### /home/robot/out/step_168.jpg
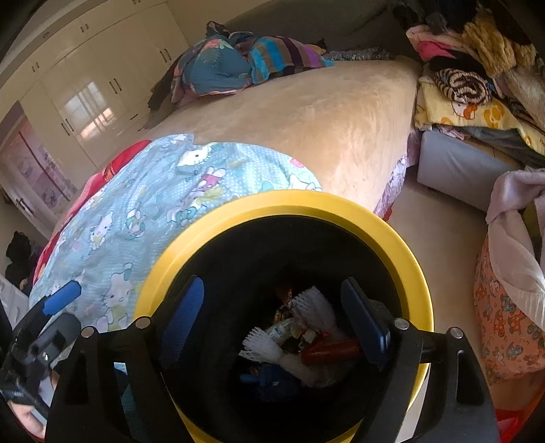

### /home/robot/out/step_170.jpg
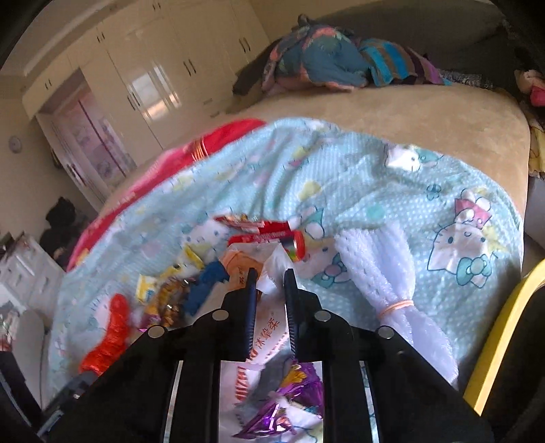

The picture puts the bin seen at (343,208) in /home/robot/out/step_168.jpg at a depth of 0.19m.
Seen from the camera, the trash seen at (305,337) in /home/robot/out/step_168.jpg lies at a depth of 0.27m.
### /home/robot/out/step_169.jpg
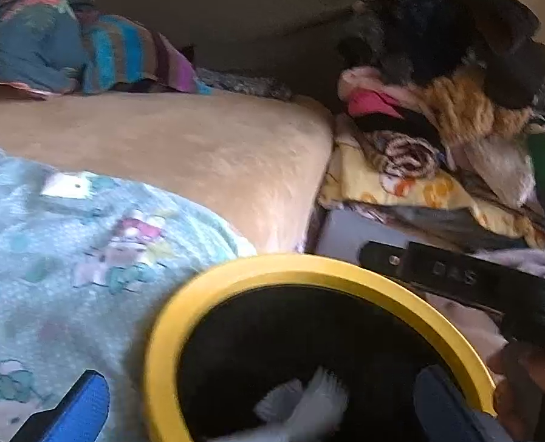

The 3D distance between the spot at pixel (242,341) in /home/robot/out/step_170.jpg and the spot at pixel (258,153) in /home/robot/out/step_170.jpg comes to 0.42m.
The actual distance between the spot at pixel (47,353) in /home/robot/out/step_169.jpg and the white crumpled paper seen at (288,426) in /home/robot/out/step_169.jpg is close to 0.24m.
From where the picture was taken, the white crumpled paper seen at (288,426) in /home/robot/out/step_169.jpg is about 0.33m away.
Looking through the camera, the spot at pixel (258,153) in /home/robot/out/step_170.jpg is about 0.44m away.
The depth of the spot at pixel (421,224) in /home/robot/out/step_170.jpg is 0.17m.
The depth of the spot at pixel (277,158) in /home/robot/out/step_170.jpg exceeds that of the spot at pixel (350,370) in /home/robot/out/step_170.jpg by 0.32m.
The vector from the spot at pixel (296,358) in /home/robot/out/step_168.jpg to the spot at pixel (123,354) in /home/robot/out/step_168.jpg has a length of 0.29m.
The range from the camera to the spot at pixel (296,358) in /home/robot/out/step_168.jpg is 0.27m.
